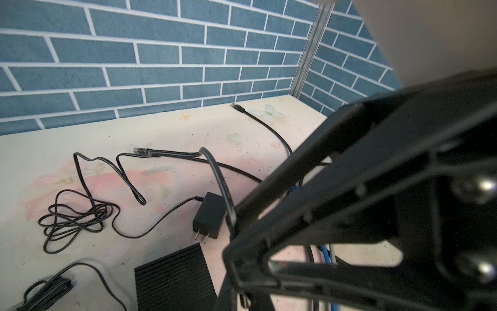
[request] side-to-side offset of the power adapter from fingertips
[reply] 40 millimeters left
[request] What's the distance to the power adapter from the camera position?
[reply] 228 millimeters
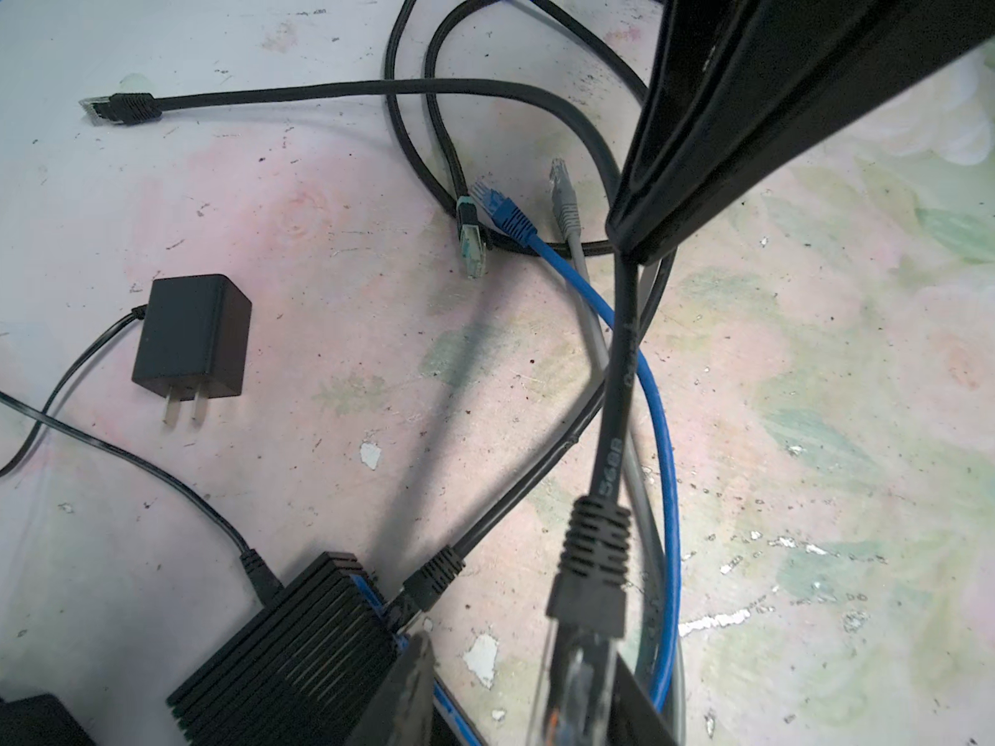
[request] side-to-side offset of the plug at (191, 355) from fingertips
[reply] 135 millimeters left
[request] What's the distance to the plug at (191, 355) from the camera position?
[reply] 184 millimeters
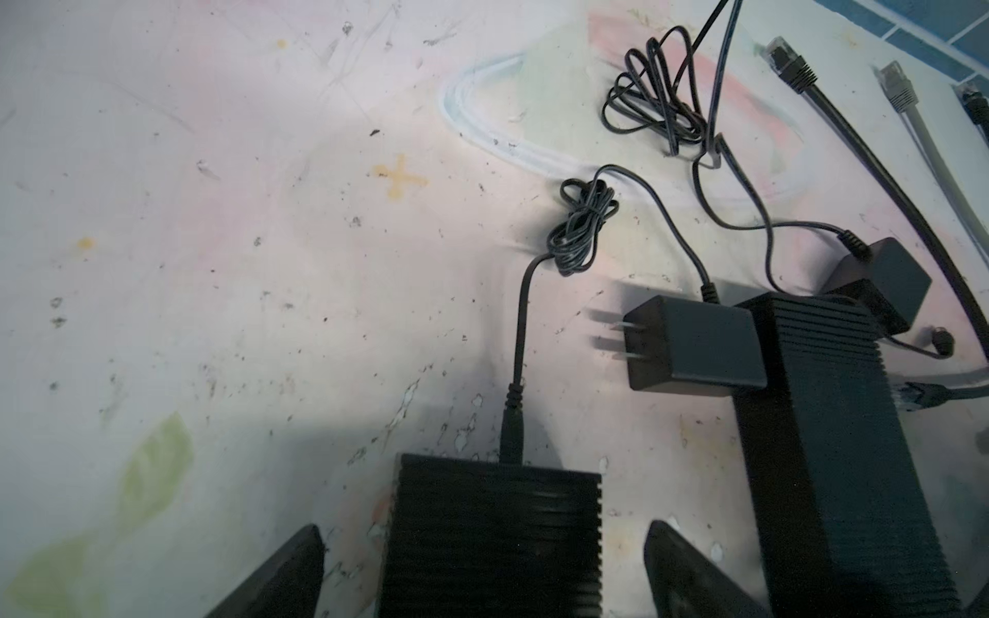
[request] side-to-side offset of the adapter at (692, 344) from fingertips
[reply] 88 millimeters right
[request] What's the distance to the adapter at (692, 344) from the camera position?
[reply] 141 millimeters
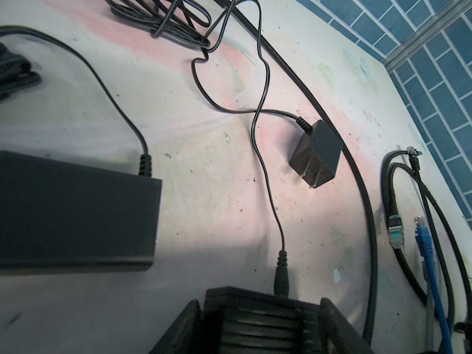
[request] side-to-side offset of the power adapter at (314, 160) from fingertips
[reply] 49 millimeters right
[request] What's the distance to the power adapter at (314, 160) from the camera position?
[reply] 166 millimeters
